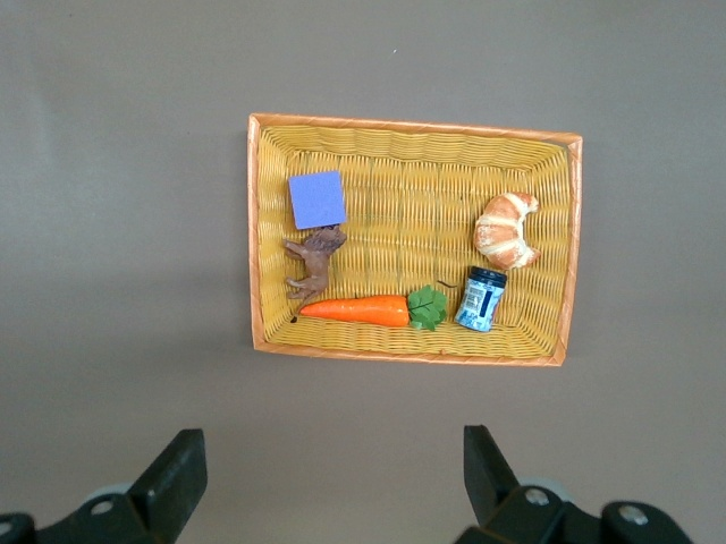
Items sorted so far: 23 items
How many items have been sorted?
23 items
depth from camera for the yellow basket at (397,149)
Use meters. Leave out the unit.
0.540
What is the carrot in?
The carrot is in a wicker basket.
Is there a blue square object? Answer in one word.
Yes
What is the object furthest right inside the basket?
It is a croissant.
